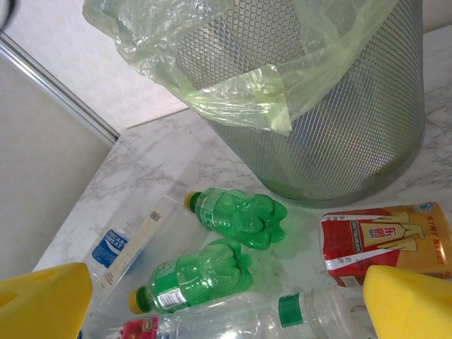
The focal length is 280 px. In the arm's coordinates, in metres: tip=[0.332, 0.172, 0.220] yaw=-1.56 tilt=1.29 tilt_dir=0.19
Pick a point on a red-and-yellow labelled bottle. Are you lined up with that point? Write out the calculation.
Red-and-yellow labelled bottle: pixel (385, 240)
Spot straight below the gripper: below the image
Error right in the image ~ 0.053 m
Error up in the image ~ 0.074 m
Image right, in the arm's axes = (cos(yaw), sin(yaw)) = (cos(-1.56), sin(-1.56)) = (0.011, -1.000)
Image up, in the arm's axes = (-sin(yaw), cos(yaw)) = (1.000, 0.011)
Move = error right * image right + error up * image up = 0.053 * (0.011, -1.000) + 0.074 * (1.000, 0.011) = (0.075, -0.052) m
New position = tip + move = (0.332, 0.172) + (0.075, -0.052) = (0.407, 0.120) m
Length of the move = sqrt(0.075**2 + (-0.052)**2) = 0.091 m
Lined up (within 0.02 m)? 0.091 >= 0.02, so no
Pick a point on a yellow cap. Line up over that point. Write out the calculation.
Yellow cap: pixel (187, 200)
Spot straight below the gripper: below the image
Error right in the image ~ -0.166 m
Error up in the image ~ 0.222 m
Image right, in the arm's axes = (cos(yaw), sin(yaw)) = (cos(-1.56), sin(-1.56)) = (0.011, -1.000)
Image up, in the arm's axes = (-sin(yaw), cos(yaw)) = (1.000, 0.011)
Move = error right * image right + error up * image up = -0.166 * (0.011, -1.000) + 0.222 * (1.000, 0.011) = (0.220, 0.168) m
New position = tip + move = (0.332, 0.172) + (0.220, 0.168) = (0.552, 0.340) m
Length of the move = sqrt(0.220**2 + 0.168**2) = 0.277 m
Lined up before the move (within 0.02 m)? 0.277 >= 0.02, so no
